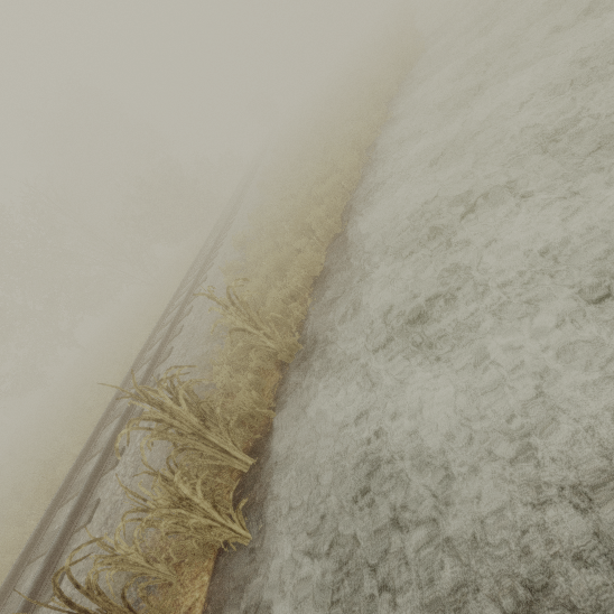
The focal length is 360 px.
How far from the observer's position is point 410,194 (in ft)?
23.6

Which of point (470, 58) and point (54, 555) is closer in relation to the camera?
point (54, 555)

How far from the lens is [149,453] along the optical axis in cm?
613

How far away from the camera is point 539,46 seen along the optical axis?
7.54 metres

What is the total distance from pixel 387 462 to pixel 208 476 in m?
2.54

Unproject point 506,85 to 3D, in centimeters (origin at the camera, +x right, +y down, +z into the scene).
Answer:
(409, -450, 742)

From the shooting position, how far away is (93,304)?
97.6 ft

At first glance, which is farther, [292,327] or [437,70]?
[437,70]

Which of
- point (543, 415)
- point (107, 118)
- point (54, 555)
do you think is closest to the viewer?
point (543, 415)

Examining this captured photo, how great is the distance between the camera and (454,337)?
3.98m

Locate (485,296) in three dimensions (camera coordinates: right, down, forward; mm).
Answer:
(2048, -115, 4065)

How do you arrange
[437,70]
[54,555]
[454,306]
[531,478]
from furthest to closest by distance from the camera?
[437,70] > [54,555] > [454,306] > [531,478]

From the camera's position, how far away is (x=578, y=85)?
5.55 meters

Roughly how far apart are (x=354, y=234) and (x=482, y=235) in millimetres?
3207

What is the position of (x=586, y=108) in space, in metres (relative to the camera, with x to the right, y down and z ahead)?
(3.92, -2.77, 5.05)

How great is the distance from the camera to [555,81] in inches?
242

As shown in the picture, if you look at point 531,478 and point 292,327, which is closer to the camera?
point 531,478

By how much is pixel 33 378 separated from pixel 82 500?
2800 cm

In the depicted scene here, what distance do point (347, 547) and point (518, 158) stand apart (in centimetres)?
570

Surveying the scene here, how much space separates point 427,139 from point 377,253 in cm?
396
